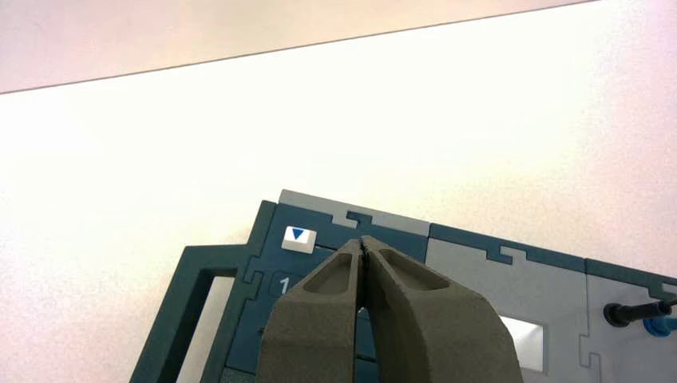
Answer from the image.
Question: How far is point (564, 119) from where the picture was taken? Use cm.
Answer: 36cm

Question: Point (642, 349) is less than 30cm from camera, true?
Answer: yep

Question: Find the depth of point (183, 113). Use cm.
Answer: 36cm

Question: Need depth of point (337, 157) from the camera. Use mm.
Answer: 339mm

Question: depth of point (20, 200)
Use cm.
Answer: 32cm

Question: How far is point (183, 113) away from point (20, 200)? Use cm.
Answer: 17cm

